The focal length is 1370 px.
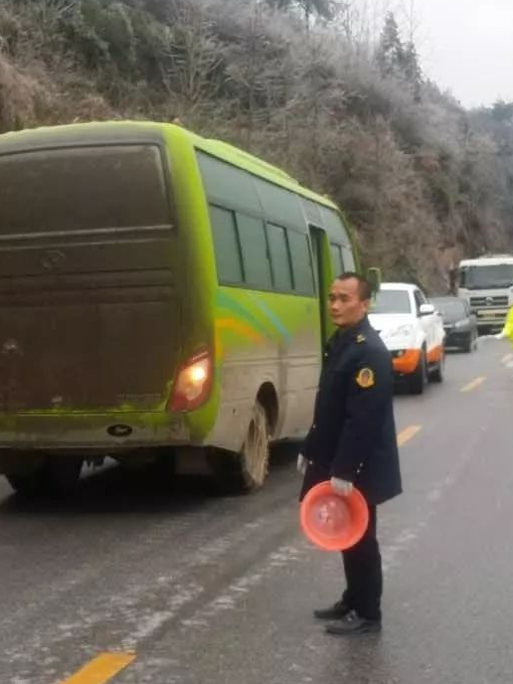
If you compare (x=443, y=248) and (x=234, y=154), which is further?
(x=443, y=248)

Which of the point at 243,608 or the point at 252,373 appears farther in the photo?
the point at 252,373

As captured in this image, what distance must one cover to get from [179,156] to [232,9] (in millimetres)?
45629

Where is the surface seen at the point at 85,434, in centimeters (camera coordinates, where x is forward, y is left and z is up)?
(983, 123, -67)

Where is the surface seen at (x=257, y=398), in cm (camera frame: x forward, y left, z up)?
(1142, -1, -47)

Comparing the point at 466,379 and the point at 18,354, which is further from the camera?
the point at 466,379

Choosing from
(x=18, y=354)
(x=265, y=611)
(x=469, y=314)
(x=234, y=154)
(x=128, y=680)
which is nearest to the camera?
(x=128, y=680)

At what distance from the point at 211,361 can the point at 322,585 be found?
2.67 meters

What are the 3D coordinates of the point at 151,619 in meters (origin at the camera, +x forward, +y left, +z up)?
(6.68, 0.51, -1.36)

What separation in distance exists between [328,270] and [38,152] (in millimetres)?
5232

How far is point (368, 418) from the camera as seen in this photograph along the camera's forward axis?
659cm

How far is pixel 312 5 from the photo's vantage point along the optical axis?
76925mm

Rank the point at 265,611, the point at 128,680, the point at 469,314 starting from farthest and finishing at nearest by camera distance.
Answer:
the point at 469,314 → the point at 265,611 → the point at 128,680

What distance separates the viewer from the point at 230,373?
10326mm

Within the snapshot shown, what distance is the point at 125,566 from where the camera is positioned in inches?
319

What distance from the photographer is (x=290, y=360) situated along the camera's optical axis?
12.5m

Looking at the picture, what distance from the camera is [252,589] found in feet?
24.5

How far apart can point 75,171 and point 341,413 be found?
4.16 meters

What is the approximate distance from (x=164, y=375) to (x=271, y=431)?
2.38 metres

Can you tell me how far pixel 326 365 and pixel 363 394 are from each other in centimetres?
43

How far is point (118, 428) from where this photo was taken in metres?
9.82

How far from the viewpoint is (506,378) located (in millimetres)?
25067

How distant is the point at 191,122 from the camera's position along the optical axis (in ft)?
118
